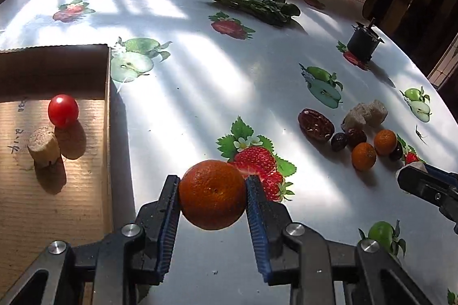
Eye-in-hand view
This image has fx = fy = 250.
which way would the cherry tomato at x=64, y=108 have to go, left or right, to be in the middle of the frame horizontally? -> Right.
Seen from the wrist camera, is moving the cherry tomato at x=64, y=108 toward the black pot at x=364, y=40 a move to the right or to the left? -> Right.
What horizontal direction, left or right, takes the tangerine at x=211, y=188 to the cherry tomato at x=64, y=108 in this picture? -> Left.
Is a gripper opening of 6.9 cm too small to fit around the tangerine? True or false? -> False.
